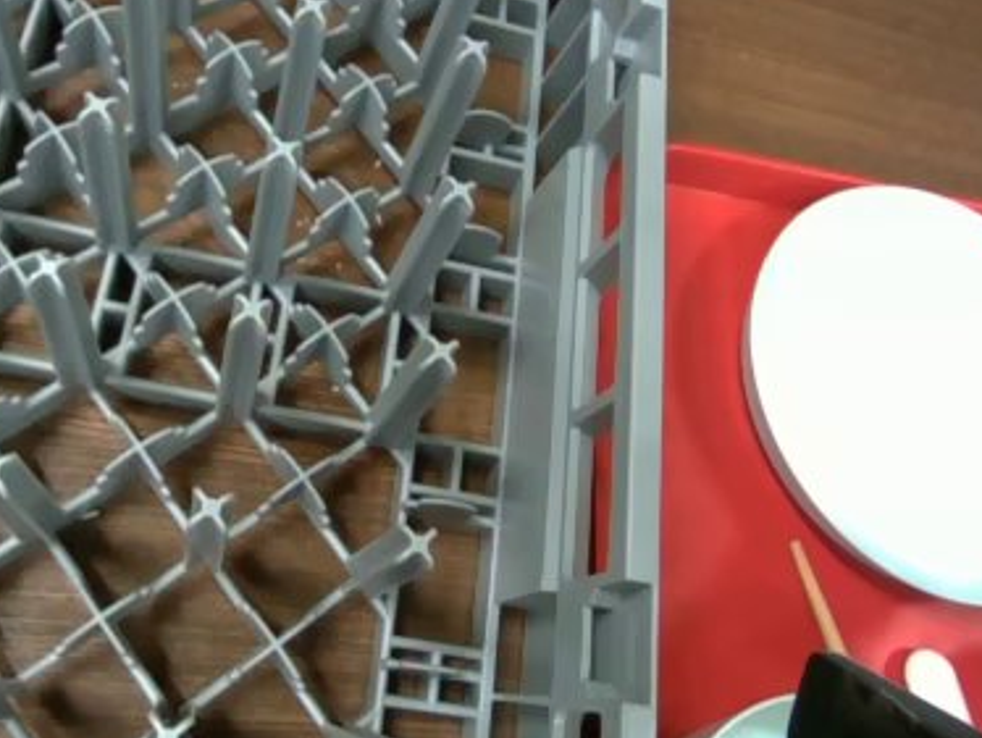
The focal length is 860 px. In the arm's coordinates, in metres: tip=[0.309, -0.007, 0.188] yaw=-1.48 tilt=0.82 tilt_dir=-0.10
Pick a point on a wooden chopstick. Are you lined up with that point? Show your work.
Wooden chopstick: at (804, 563)
Where the gripper would land, going straight down: (258, 698)
Error right in the picture ≈ 0.211 m
Error up in the picture ≈ 0.051 m
Picture right, in the arm's axes = (cos(yaw), sin(yaw)) = (cos(-1.48), sin(-1.48)) = (0.091, -0.996)
Picture up, in the arm's axes = (-sin(yaw), cos(yaw)) = (0.996, 0.091)
Move = error right × picture right + error up × picture up = 0.211 × (0.091, -0.996) + 0.051 × (0.996, 0.091) = (0.070, -0.206) m
Target = tip + move = (0.309, -0.007) + (0.070, -0.206) = (0.379, -0.213) m
Length of the move = √(0.070² + (-0.206)²) = 0.218 m
Lined up (within 0.02 m)? 0.218 ≥ 0.02, so no
